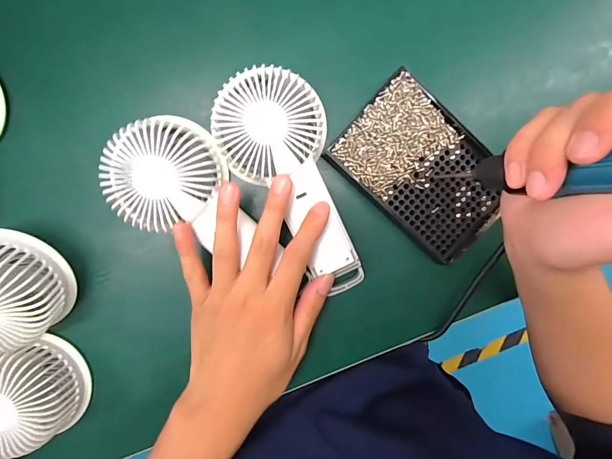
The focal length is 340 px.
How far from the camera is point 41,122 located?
0.282 m

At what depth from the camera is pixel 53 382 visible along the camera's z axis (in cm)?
26.5

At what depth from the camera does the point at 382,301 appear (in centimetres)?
30.6

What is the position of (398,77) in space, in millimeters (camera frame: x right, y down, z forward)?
(71, -116, 263)

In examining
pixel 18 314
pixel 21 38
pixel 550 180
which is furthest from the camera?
pixel 21 38

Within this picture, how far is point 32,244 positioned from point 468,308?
0.352 meters

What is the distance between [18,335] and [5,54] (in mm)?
217

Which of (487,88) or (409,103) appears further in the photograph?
(487,88)

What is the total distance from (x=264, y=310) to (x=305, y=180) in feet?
0.326

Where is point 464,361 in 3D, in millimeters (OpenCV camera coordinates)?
(486, 406, 1058)

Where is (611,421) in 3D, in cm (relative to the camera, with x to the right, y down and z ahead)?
(23.4, 14.7, 26.3)

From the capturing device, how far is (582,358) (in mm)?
261

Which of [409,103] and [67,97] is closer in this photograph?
[409,103]

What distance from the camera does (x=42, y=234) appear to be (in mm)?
268

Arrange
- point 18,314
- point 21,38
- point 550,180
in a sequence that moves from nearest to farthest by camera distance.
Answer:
point 550,180, point 18,314, point 21,38

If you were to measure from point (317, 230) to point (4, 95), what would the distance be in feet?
0.874

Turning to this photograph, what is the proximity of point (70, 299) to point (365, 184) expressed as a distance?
0.253 m

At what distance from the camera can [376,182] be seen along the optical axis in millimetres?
274

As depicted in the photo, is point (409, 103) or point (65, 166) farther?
point (65, 166)

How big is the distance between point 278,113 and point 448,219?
0.526ft

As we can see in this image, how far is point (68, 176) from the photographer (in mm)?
292

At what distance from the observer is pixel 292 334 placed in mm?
257

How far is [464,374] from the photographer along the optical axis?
103.2 centimetres
